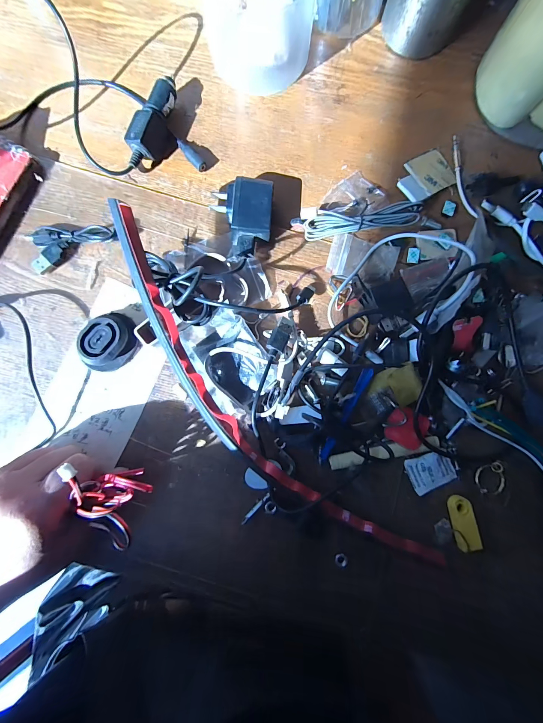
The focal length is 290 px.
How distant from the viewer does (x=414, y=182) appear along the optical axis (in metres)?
0.254

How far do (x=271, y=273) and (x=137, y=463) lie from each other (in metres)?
0.200

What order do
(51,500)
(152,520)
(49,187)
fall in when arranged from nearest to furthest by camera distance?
(51,500) < (152,520) < (49,187)

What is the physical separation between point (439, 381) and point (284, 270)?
0.533ft

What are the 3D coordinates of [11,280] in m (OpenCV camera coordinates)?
(-0.231, -0.072, 0.257)

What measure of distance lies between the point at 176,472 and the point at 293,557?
0.382ft

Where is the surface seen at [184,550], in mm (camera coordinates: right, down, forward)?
(-71, 153, 233)

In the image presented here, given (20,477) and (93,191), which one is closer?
(20,477)

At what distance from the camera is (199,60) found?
276mm

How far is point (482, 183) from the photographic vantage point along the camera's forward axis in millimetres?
256

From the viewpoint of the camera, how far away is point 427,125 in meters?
0.272

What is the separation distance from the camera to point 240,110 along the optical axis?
0.272 meters

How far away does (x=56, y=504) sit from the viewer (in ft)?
0.615

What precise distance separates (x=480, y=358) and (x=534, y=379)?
0.149 feet

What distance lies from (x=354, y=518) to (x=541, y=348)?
218mm

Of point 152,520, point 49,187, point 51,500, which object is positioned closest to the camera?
point 51,500

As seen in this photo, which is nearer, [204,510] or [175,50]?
[204,510]

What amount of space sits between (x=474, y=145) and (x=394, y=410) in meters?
0.262

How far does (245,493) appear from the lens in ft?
0.775

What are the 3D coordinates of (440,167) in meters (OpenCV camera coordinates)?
(0.154, -0.178, 0.263)

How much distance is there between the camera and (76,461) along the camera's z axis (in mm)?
204

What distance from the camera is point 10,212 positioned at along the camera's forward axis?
0.254 meters
